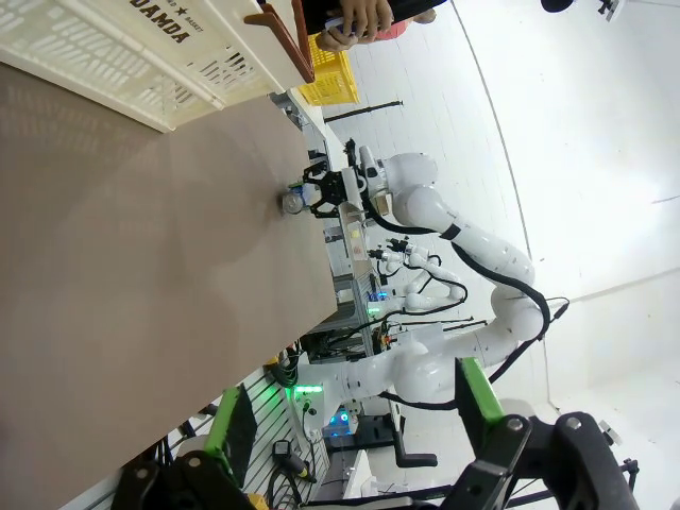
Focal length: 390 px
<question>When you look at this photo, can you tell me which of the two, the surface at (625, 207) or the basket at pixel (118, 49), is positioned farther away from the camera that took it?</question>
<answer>the surface at (625, 207)</answer>
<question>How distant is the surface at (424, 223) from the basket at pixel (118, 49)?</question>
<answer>76.4 cm</answer>
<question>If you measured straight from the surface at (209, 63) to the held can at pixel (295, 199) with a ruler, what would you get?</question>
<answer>55.4 cm</answer>
